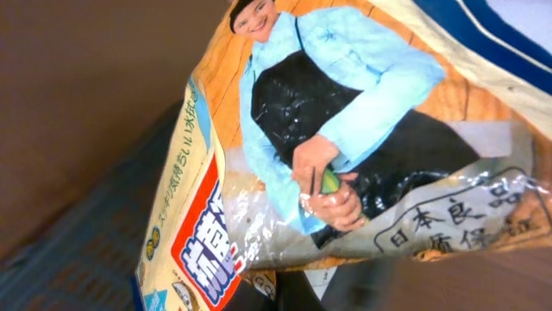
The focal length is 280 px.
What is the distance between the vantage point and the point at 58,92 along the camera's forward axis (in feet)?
1.270

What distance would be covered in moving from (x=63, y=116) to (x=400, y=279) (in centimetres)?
58.7

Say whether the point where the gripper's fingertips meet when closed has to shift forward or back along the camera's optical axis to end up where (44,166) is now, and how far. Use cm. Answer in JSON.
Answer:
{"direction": "forward", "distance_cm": 26.3}

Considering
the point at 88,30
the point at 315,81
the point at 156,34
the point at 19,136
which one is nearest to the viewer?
the point at 315,81

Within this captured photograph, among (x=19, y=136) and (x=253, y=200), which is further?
(x=19, y=136)

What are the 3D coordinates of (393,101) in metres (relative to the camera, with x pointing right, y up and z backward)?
(0.031, 0.015, -0.074)

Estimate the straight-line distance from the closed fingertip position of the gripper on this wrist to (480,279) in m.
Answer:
0.549

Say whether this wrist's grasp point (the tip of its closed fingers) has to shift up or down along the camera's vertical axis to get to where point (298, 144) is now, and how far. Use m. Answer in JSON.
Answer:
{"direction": "up", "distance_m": 0.037}

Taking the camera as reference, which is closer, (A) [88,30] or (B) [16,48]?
(B) [16,48]

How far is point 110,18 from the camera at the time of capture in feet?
1.409

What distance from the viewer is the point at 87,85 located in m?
0.407

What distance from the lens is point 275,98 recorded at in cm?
8.4

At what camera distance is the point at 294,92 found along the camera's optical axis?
0.268 ft

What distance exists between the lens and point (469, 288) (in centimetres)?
47.0

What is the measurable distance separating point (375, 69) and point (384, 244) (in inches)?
1.90

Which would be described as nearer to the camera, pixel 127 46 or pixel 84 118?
pixel 84 118

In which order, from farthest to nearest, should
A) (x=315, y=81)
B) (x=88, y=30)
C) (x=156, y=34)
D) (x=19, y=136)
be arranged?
(x=156, y=34) > (x=88, y=30) > (x=19, y=136) > (x=315, y=81)

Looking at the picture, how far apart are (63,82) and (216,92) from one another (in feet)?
1.357

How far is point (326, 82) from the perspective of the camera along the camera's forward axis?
80 mm

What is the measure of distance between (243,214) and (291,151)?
0.024 m

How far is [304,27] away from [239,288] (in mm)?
75

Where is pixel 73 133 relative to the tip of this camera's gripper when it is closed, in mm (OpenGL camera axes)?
(-281, 65, -289)

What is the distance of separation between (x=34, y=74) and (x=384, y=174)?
483mm

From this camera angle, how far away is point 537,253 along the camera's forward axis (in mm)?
498

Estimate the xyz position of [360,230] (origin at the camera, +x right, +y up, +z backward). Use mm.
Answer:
(23, -20, -76)

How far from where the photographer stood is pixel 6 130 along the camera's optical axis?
352mm

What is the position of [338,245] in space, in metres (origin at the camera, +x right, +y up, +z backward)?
(0.017, -0.025, -0.079)
